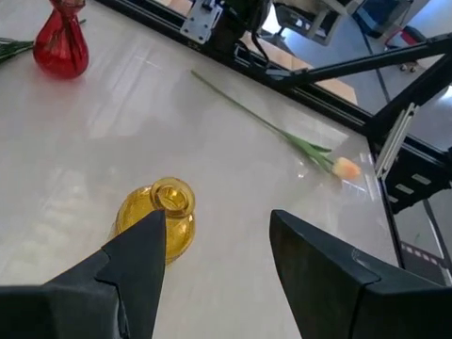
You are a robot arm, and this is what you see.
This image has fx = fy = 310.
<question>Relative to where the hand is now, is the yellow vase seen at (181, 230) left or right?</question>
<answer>left</answer>
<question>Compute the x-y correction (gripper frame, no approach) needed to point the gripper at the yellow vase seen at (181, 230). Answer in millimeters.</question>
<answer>17 mm to the left, then 66 mm down</answer>
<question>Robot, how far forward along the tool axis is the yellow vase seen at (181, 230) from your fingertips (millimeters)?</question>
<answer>approximately 108 mm</answer>
